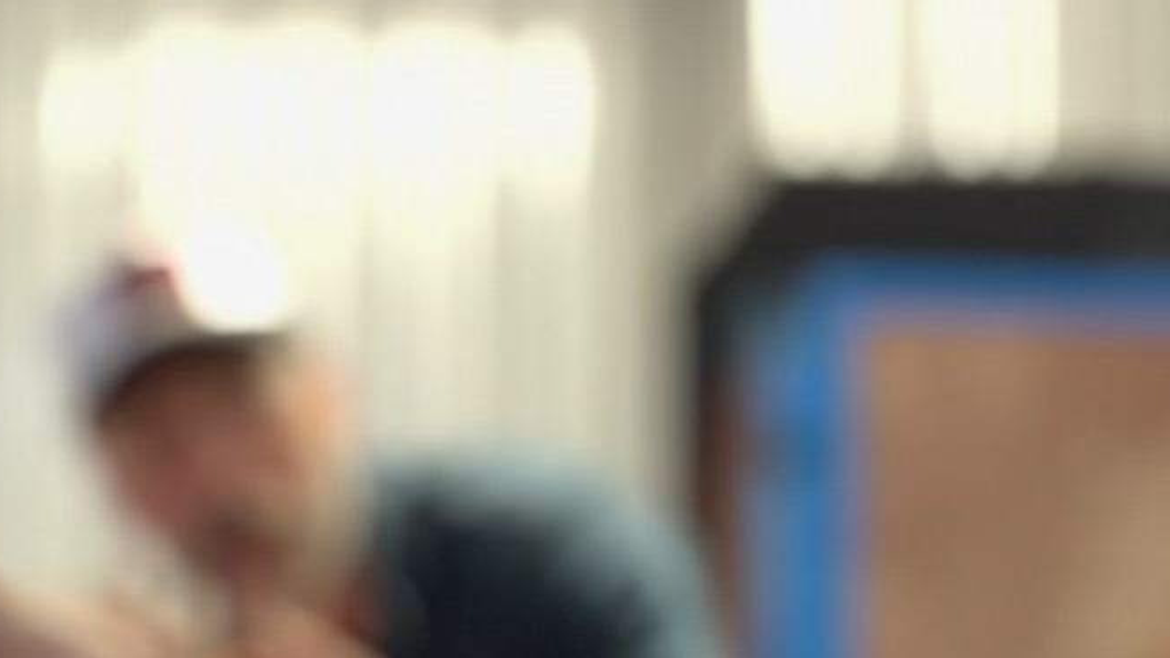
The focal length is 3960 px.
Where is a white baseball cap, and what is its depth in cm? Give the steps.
Position in the image: (169, 308)
Endpoints: (63, 356), (278, 260)
Size in the image = √((278 − 63)² + (356 − 260)²) = 235 px
Real size ≈ 14.9 cm
Depth = focal length × real size ÷ size in the image = 3960 × 14.9 ÷ 235 = 251.1 cm
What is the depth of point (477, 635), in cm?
249.9
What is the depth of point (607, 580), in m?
2.468
